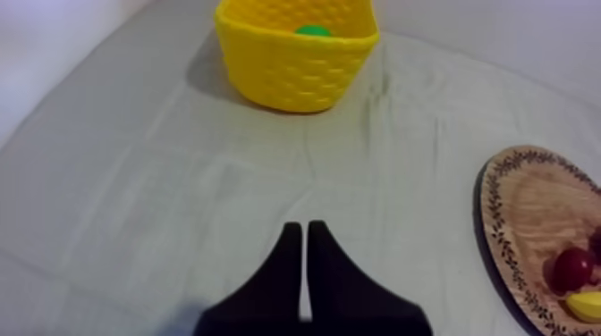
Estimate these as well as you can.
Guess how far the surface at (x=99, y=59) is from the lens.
0.499m
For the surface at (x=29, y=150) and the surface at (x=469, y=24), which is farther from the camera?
The surface at (x=469, y=24)
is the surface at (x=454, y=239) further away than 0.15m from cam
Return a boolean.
True
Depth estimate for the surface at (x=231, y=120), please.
0.427m
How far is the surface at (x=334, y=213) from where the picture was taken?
0.349m
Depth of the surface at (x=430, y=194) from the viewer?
0.379m
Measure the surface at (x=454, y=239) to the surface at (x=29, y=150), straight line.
0.534m
